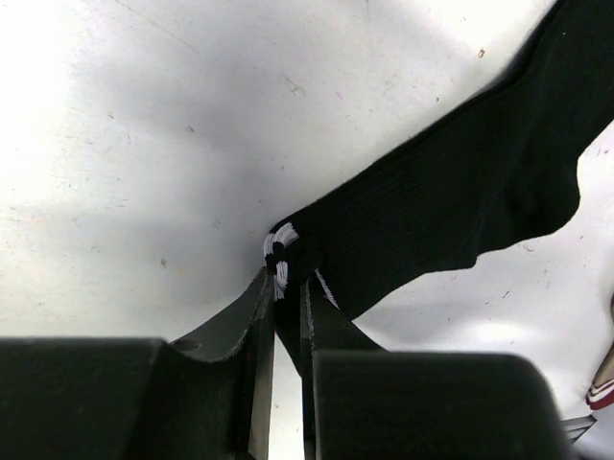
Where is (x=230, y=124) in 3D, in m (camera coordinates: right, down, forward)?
(-0.024, -0.035, 0.120)

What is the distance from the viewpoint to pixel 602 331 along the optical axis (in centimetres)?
37.2

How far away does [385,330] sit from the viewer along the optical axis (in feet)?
0.718

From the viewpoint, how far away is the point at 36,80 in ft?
0.310

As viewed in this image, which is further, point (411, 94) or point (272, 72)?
point (411, 94)

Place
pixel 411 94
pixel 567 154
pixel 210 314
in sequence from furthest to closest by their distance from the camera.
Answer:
pixel 567 154 > pixel 210 314 > pixel 411 94

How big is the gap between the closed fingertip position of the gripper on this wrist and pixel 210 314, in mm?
41

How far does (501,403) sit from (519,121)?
0.521ft

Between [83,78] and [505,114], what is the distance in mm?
152

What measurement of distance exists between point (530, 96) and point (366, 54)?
77 mm

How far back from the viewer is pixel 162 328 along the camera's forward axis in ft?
0.506

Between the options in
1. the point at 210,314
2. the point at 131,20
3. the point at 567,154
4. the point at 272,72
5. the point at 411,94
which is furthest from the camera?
the point at 567,154

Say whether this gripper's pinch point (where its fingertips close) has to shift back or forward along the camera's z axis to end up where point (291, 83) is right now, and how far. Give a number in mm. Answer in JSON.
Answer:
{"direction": "back", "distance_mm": 29}

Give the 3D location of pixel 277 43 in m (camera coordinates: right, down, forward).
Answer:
(-0.008, -0.057, 0.112)

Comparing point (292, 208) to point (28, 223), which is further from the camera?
point (292, 208)

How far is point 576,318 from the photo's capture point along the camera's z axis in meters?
0.326

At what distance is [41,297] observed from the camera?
0.127 meters

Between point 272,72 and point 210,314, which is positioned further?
point 210,314

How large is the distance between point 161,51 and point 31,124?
0.131ft

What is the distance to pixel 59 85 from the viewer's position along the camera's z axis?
0.318 ft

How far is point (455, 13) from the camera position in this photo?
128 millimetres

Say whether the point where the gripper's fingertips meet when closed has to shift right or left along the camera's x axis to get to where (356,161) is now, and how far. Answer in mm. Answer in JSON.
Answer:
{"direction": "right", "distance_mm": 26}

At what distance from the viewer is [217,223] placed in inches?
5.42

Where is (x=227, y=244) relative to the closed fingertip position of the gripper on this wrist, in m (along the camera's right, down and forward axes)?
(-0.024, -0.013, -0.005)

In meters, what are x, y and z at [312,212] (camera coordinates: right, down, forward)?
(0.003, -0.008, 0.149)

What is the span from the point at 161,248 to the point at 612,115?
0.218m

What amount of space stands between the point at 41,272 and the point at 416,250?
0.151 meters
